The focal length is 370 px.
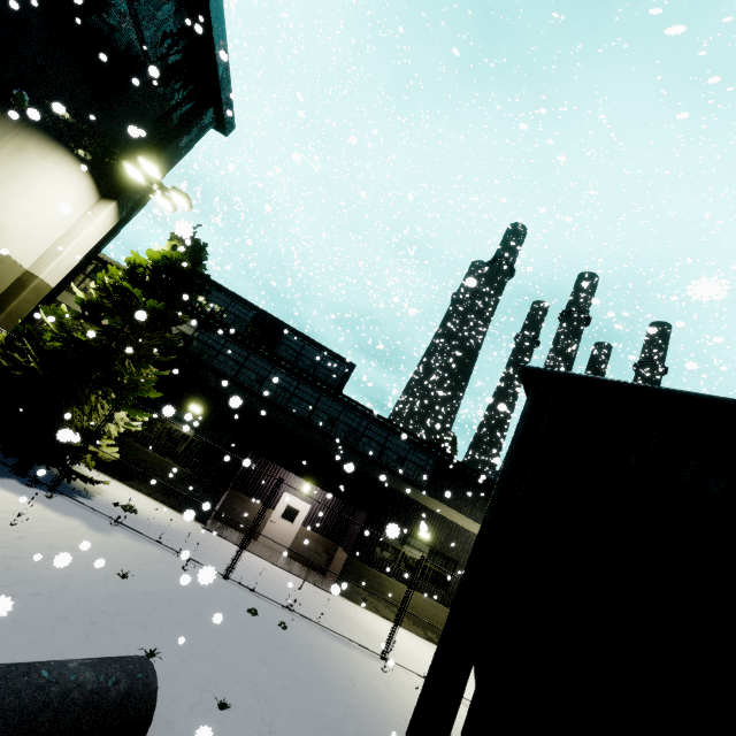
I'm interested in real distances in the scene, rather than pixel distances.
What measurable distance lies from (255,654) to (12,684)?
502 cm

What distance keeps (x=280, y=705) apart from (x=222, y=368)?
13158mm

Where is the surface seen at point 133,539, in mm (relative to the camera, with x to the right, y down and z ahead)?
(-6310, 4635, 9922)

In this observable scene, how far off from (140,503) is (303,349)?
1083 centimetres

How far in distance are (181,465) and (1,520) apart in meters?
8.19

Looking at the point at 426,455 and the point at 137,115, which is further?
the point at 426,455

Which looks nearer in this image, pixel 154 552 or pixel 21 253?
pixel 154 552

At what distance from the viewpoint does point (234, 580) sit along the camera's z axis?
35.0 ft

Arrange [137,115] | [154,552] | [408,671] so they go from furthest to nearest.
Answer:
[137,115] → [408,671] → [154,552]

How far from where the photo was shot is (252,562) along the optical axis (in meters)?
13.7

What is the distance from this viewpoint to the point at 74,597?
6211 mm

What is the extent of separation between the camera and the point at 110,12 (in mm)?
10656

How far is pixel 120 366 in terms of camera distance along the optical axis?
41.0 feet

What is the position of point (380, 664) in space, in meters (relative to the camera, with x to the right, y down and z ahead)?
(0.35, 8.57, 10.65)

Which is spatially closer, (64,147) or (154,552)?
(154,552)

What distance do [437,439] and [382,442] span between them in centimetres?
2345

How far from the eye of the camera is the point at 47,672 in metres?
3.84

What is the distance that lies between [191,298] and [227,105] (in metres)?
8.75

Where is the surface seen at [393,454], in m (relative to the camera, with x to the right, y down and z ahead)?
(1.27, 4.25, 18.03)

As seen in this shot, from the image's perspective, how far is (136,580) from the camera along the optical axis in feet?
25.9

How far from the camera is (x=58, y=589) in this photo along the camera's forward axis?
6195 millimetres

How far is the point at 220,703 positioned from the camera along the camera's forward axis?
5551mm

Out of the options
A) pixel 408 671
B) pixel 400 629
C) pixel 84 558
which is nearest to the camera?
pixel 84 558
